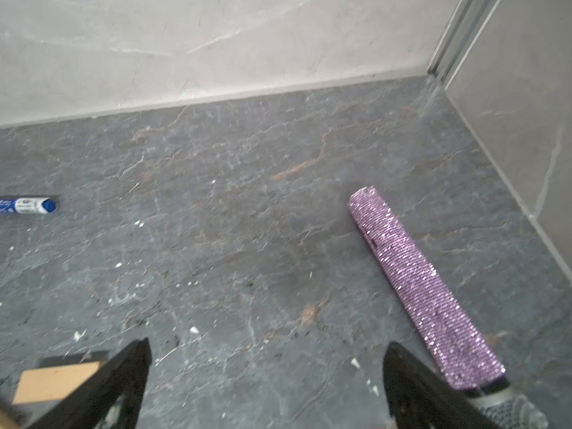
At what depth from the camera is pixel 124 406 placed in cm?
7.2

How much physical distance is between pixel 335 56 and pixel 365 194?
0.269 m

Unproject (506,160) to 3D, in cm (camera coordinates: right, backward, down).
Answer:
(32.1, -38.2, -7.5)

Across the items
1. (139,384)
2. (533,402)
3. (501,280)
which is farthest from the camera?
(501,280)

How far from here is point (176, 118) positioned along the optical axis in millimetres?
386

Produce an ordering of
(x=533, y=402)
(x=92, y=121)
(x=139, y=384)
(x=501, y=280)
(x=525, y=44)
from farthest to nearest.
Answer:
(x=92, y=121) > (x=525, y=44) > (x=501, y=280) > (x=533, y=402) > (x=139, y=384)

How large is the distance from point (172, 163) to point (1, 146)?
0.309 meters

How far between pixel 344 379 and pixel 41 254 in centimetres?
37.7

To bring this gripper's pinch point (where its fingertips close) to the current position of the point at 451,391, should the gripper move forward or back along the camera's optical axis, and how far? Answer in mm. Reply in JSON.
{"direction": "back", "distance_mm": 22}

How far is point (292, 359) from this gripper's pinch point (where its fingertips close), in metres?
0.160

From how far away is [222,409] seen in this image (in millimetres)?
213

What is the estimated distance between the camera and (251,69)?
40.8 centimetres

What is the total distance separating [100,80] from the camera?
1.244 ft

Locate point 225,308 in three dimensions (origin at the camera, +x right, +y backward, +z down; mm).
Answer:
(-65, -252, 94)

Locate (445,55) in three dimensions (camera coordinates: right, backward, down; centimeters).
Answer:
(26.6, -42.8, -25.1)

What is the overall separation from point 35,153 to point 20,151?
0.029 m

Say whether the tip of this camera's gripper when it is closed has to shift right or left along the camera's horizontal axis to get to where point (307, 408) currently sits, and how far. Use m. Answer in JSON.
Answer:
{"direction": "right", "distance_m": 0.027}

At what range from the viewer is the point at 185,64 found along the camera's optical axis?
383 mm

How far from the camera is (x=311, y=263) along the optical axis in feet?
0.905

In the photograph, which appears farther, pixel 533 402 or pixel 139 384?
pixel 533 402

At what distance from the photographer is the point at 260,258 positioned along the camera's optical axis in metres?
0.278

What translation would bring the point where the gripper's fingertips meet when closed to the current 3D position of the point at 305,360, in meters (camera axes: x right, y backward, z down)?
(0.026, -0.138, 0.080)

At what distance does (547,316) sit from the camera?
0.834 ft

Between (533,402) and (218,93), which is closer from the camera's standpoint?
(533,402)

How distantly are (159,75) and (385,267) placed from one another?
0.435 m

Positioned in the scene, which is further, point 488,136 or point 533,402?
point 488,136

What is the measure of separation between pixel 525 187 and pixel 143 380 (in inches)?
18.75
